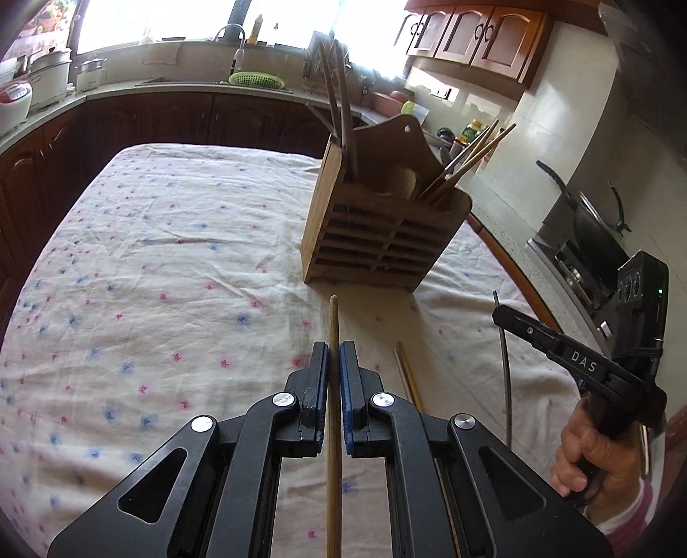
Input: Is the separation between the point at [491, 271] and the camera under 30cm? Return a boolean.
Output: false
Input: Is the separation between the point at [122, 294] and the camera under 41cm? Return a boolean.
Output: true
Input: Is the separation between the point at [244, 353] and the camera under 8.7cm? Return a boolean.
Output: false
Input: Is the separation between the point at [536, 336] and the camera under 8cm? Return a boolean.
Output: false
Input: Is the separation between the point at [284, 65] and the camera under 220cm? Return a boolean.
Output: true
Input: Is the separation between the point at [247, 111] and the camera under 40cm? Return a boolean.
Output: false
